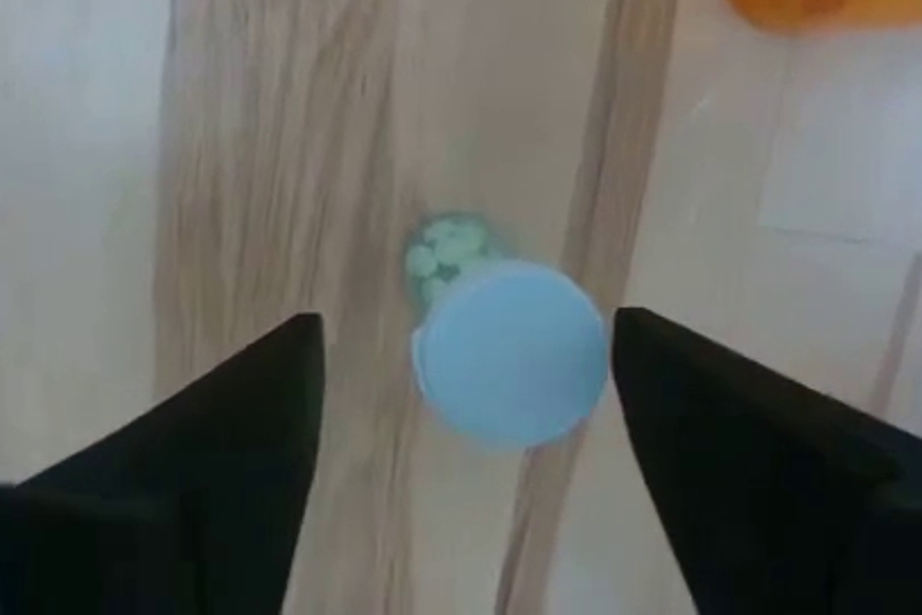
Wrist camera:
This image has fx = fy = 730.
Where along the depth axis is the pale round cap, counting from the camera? 94 millimetres
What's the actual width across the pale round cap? 24 millimetres
